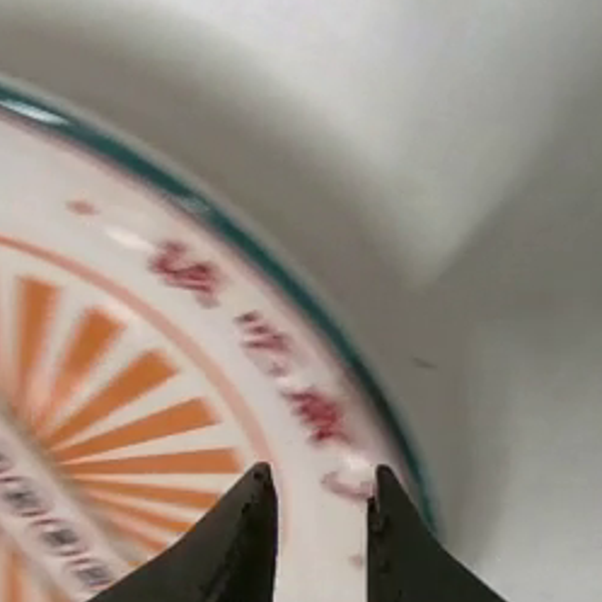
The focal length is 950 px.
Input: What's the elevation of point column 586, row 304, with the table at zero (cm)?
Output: Approximately 0.0 cm.
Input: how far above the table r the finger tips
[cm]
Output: Approximately 4.0 cm.
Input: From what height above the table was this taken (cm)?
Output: Approximately 14.4 cm.
